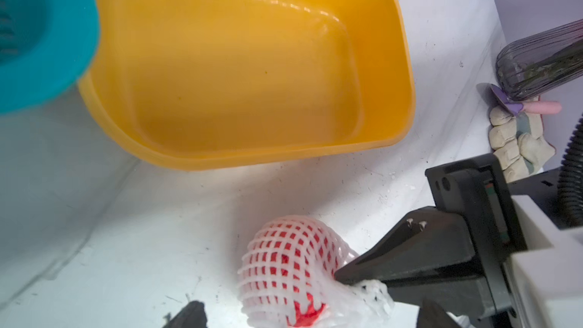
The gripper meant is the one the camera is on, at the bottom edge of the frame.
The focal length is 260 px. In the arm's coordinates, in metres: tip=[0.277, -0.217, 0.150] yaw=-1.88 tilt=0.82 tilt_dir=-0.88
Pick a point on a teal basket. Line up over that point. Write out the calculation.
Teal basket: pixel (11, 76)
Spot straight below the gripper: (253, 278)
Offset right in the picture ≈ -0.098 m
Offset up in the picture ≈ 0.075 m
Picture right, in the arm's axes = (cos(yaw), sin(yaw)) = (cos(-1.88), sin(-1.88)) = (-0.304, -0.953)
Picture up, in the arm's axes = (-sin(yaw), cos(yaw)) = (0.953, -0.304)
Move = offset right * picture right + offset up * picture up = -0.098 * (-0.304, -0.953) + 0.075 * (0.953, -0.304) = (0.101, 0.071) m
Goal = tip + move = (0.277, -0.217) + (0.101, 0.071) = (0.378, -0.146) m
Distance to move = sqrt(0.101^2 + 0.071^2) = 0.123 m
Lined up before moving (within 0.02 m)? 0.123 >= 0.02, so no
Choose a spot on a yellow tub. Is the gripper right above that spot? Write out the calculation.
Yellow tub: pixel (252, 63)
Spot straight below the gripper: (253, 278)
Offset right in the picture ≈ 0.003 m
Offset up in the picture ≈ 0.163 m
Picture right, in the arm's axes = (cos(yaw), sin(yaw)) = (cos(-1.88), sin(-1.88)) = (-0.304, -0.953)
Picture up, in the arm's axes = (-sin(yaw), cos(yaw)) = (0.953, -0.304)
Move = offset right * picture right + offset up * picture up = 0.003 * (-0.304, -0.953) + 0.163 * (0.953, -0.304) = (0.154, -0.052) m
Goal = tip + move = (0.277, -0.217) + (0.154, -0.052) = (0.431, -0.269) m
Distance to move = sqrt(0.154^2 + (-0.052)^2) = 0.163 m
Lined up (within 0.02 m)? 0.163 >= 0.02, so no
